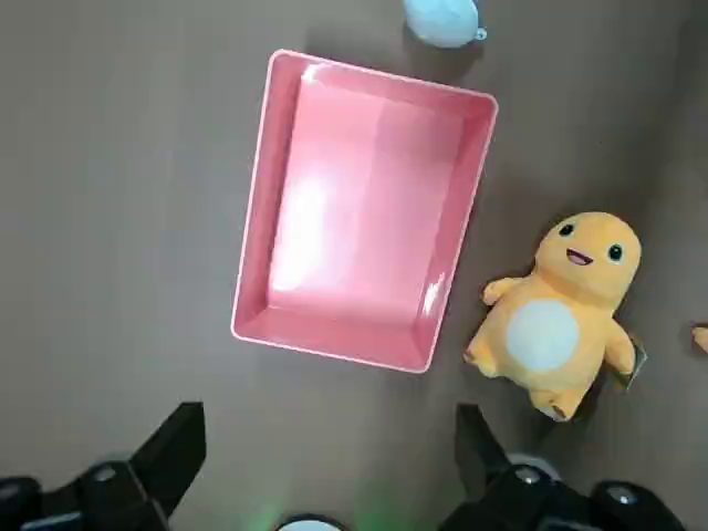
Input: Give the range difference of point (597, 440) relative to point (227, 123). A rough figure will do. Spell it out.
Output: eleven centimetres
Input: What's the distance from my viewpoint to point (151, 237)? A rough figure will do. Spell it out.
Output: fifty-eight centimetres
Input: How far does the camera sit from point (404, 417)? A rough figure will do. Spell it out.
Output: sixty-four centimetres
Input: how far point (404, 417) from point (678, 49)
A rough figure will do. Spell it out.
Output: sixty centimetres
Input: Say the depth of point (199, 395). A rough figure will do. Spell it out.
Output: sixty-four centimetres
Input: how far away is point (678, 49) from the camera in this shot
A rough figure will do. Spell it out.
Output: fifty-two centimetres
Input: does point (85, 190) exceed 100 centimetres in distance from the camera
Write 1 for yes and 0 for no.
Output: 0
